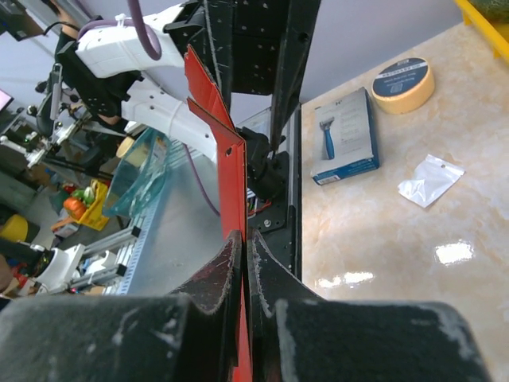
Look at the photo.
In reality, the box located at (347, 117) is 114 millimetres wide.
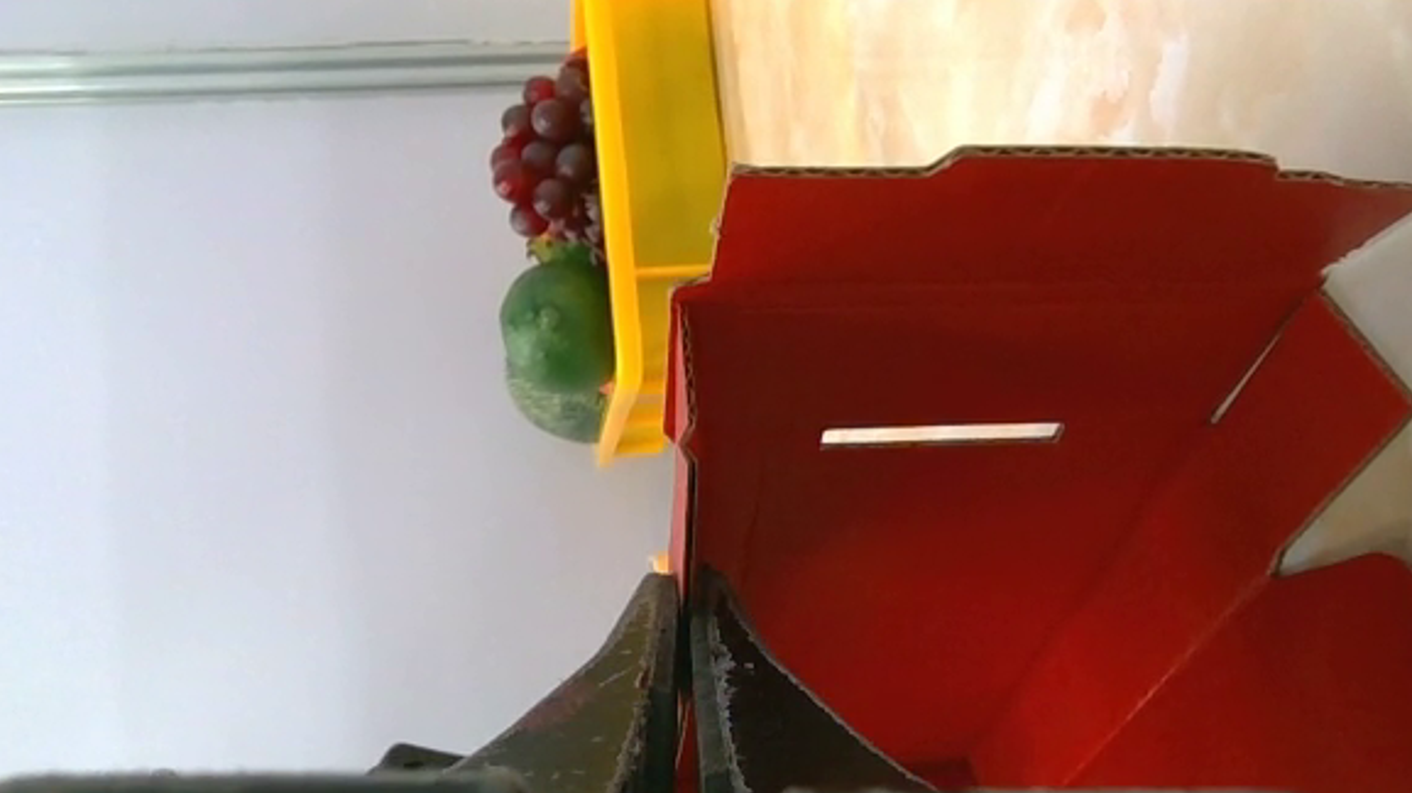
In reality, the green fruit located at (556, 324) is 52 millimetres wide.
